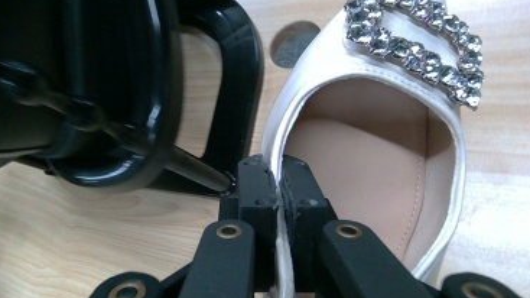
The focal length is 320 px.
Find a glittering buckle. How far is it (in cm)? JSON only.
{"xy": [461, 78], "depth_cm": 9.9}
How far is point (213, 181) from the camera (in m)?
0.237
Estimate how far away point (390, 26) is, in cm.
10.3
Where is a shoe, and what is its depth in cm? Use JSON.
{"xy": [363, 119], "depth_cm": 14.8}
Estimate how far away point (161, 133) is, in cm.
17.6
